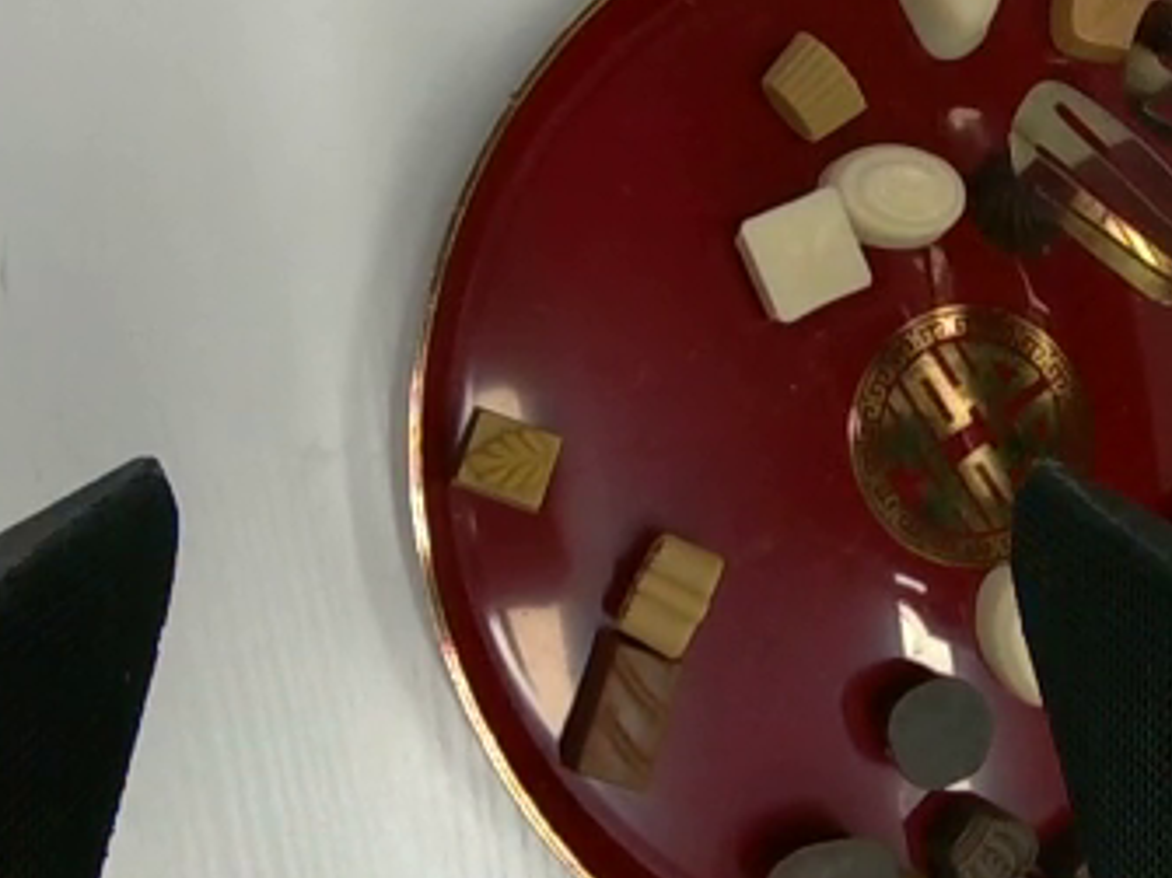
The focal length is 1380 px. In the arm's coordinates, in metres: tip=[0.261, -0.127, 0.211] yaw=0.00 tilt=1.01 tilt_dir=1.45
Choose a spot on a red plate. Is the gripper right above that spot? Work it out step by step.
Red plate: at (599, 320)
Spot straight below the gripper: (448, 503)
Error right in the image ≈ 0.039 m
Error up in the image ≈ 0.046 m
Image right, in the arm's axes = (cos(yaw), sin(yaw)) = (cos(0.00), sin(0.00)) = (1.000, 0.000)
Image up, in the arm's axes = (-sin(yaw), cos(yaw)) = (0.000, 1.000)
Move = error right * image right + error up * image up = 0.039 * (1.000, 0.000) + 0.046 * (0.000, 1.000) = (0.039, 0.046) m
Target = tip + move = (0.261, -0.127) + (0.039, 0.046) = (0.300, -0.081) m
Distance to move = sqrt(0.039^2 + 0.046^2) = 0.060 m
Lined up (within 0.02 m)? 0.060 >= 0.02, so no
